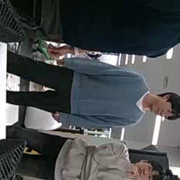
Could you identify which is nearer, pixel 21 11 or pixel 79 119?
pixel 21 11

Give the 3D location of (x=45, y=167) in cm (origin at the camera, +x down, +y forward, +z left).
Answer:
(62.3, 135.8, 35.7)

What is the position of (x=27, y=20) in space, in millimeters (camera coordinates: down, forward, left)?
(-155, 372, 137)

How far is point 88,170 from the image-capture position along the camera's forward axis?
1.296 metres

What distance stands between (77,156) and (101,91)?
1.833 ft

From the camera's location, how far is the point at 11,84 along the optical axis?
6.700 ft

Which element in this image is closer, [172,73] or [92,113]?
[92,113]

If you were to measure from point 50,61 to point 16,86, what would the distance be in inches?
36.08

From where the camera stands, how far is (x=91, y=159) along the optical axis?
1.330 meters

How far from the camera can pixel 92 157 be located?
4.388 ft

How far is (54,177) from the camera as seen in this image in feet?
4.417

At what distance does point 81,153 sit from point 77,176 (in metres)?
0.173

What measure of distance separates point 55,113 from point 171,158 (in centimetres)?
224.5

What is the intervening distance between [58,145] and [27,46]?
1.591 m

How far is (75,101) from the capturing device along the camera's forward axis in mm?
1298

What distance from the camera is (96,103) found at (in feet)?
4.194

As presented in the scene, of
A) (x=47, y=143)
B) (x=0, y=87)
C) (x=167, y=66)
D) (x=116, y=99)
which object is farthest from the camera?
(x=167, y=66)

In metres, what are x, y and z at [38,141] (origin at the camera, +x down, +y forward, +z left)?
(0.437, 1.415, 0.430)

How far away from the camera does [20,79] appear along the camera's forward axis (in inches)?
89.93

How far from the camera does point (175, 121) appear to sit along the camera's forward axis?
346.9 centimetres

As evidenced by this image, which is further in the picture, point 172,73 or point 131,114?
point 172,73

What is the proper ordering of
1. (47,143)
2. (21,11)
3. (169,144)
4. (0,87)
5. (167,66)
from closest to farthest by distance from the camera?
(21,11) → (0,87) → (47,143) → (169,144) → (167,66)

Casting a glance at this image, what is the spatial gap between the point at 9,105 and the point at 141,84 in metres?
1.602
